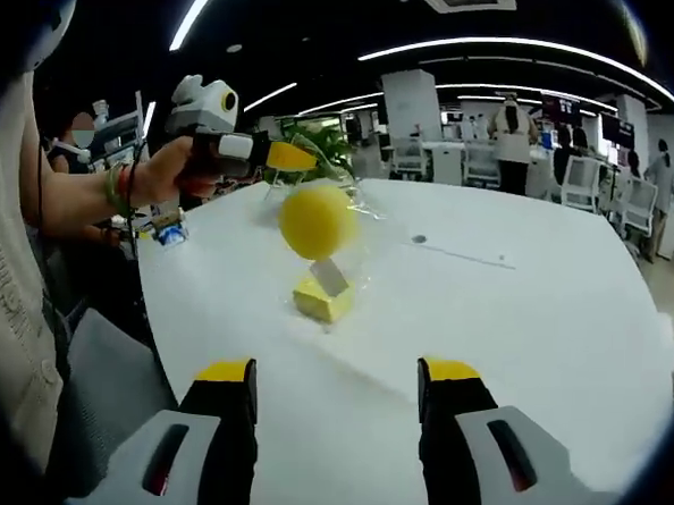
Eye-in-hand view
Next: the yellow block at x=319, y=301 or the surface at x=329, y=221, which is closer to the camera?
surface at x=329, y=221

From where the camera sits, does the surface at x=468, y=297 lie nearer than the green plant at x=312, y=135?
Yes

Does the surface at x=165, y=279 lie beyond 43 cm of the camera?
Yes

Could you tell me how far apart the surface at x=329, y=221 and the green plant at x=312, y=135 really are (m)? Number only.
0.643

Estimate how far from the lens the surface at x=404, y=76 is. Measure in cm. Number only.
443.1

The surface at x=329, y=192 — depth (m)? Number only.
0.238

